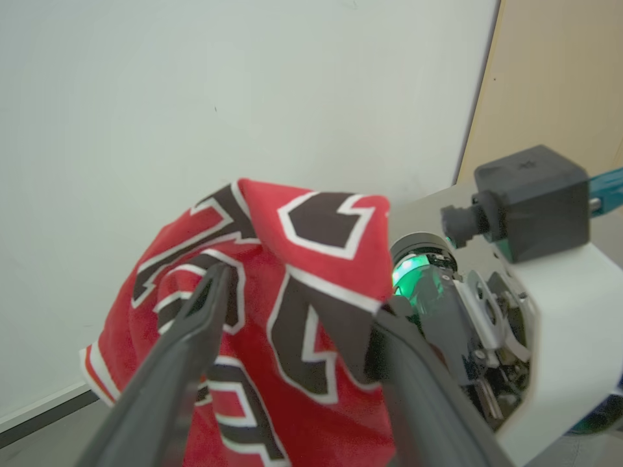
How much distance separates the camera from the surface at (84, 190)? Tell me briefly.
Depth: 20.2 inches.
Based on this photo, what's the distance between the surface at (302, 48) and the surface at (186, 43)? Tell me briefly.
~11.3 inches
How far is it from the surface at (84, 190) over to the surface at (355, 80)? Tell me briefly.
Close to 29.0 inches.
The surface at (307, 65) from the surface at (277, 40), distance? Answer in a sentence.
I'd say 4.1 inches.
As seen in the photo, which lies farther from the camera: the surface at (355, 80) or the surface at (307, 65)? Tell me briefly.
Probably the surface at (355, 80).
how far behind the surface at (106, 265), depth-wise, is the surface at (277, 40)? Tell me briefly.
4.8 inches.
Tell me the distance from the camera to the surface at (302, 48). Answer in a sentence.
The depth is 29.5 inches.
